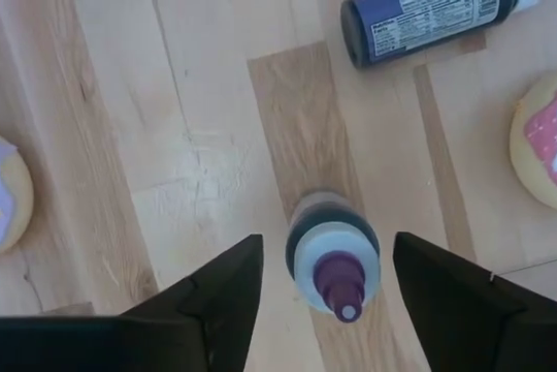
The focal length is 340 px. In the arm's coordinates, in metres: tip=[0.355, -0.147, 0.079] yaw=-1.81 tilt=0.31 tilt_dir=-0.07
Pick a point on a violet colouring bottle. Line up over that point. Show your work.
Violet colouring bottle: pixel (330, 253)
Spot straight below the gripper: (333, 247)
Offset right in the picture ≈ -0.001 m
Offset up in the picture ≈ 0.000 m
Picture right, in the arm's axes = (cos(yaw), sin(yaw)) = (cos(-1.81), sin(-1.81)) = (-0.237, -0.972)
Picture up, in the arm's axes = (-sin(yaw), cos(yaw)) = (0.972, -0.237)
Move = offset right × picture right + offset up × picture up = -0.001 × (-0.237, -0.972) + 0.000 × (0.972, -0.237) = (0.000, 0.001) m
Goal = tip + move = (0.355, -0.147) + (0.000, 0.001) = (0.355, -0.146) m
Length of the move = √(0.000² + 0.001²) = 0.001 m
Lined up to begin with (within 0.02 m)? 0.001 < 0.02, so yes
